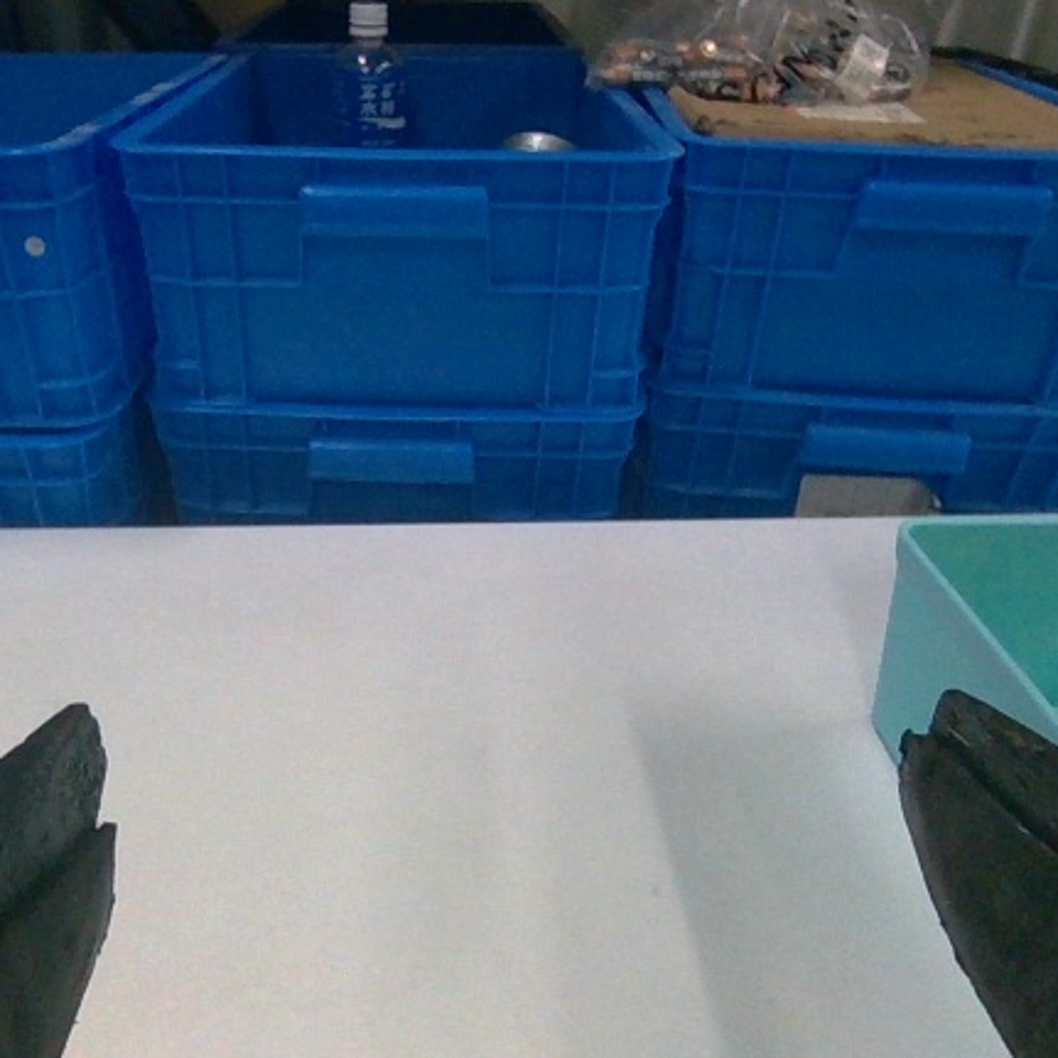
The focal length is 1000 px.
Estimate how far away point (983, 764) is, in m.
0.090
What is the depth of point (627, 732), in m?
0.447
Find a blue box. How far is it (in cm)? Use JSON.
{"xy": [447, 271], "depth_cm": 57.0}
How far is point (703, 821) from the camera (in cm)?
40.2
